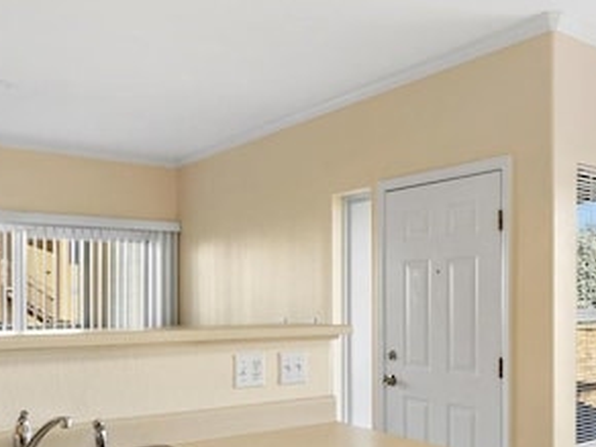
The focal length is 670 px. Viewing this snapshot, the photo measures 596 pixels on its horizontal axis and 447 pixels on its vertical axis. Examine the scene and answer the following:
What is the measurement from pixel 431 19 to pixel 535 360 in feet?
5.64

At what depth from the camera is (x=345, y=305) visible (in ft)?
14.9

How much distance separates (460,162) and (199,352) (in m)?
2.01

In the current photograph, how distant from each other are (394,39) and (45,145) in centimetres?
364

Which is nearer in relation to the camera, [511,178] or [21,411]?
[21,411]

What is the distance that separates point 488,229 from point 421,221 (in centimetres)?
48

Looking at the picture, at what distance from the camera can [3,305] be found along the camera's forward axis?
5821 mm

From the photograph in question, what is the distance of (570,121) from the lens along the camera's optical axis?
10.6ft

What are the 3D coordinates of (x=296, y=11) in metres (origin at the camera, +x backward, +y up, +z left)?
(-3.33, 0.98, -0.01)

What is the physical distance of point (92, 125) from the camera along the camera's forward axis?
5.51 metres

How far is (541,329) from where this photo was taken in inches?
122

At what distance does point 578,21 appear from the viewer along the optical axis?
3.27 metres

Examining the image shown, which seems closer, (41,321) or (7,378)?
(7,378)

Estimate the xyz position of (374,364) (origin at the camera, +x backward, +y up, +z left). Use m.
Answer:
(-4.04, -0.88, -0.48)

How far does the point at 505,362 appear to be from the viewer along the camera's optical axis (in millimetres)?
3234

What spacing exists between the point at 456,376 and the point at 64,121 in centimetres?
358

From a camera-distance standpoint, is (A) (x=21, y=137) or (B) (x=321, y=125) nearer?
(B) (x=321, y=125)

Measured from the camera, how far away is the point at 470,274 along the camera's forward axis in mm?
3483

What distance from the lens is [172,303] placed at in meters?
6.59

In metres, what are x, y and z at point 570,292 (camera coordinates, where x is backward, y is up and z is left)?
(-3.15, -0.34, -1.34)

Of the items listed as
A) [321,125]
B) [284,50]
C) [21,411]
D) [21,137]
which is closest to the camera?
[21,411]

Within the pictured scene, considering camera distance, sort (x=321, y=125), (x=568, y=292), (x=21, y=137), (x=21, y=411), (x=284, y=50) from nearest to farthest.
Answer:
(x=21, y=411) < (x=568, y=292) < (x=284, y=50) < (x=321, y=125) < (x=21, y=137)

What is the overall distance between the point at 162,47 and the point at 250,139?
1774 millimetres
